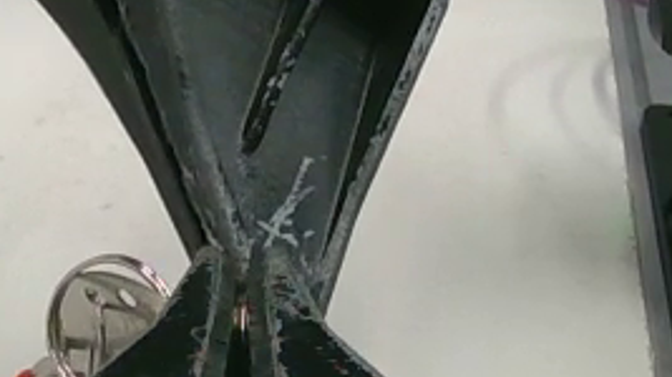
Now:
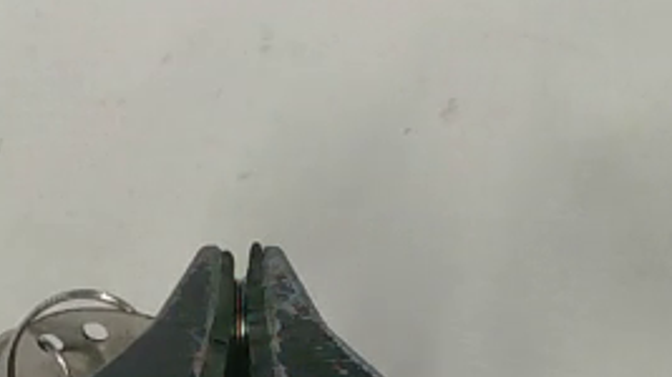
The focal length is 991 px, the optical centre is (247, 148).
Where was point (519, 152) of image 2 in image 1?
hidden
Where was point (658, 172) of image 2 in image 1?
[464, 174]
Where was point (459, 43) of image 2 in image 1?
hidden
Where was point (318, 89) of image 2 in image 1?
hidden
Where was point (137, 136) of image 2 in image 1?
[14, 185]
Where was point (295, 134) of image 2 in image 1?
hidden
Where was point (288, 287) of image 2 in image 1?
on the gripper
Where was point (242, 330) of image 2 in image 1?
on the gripper
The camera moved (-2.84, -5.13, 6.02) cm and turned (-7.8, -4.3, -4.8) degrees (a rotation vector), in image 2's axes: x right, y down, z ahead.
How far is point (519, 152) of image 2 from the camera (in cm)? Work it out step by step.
Match in image 1: hidden, so can't triangulate
Depth ≈ 41.8 cm
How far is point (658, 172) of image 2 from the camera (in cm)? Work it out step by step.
Match in image 1: (464, 174)
Lens distortion: small
Corrected for the turn = (464, 174) rotated by (7.8, 4.3, 4.8) degrees = (547, 60)
Parallax in y = 60 - 172 = -112 px
Pixels from centre = 60 - 148 = -88 px
Depth = (focal length × move down - pixels from centre × move ahead) / parallax = (991 × (-5.13) - (-88) × 6.02) / (-112) = (-5083.83 - (-529.76)) / (-112) = -4554.07 / (-112) = 40.7 cm
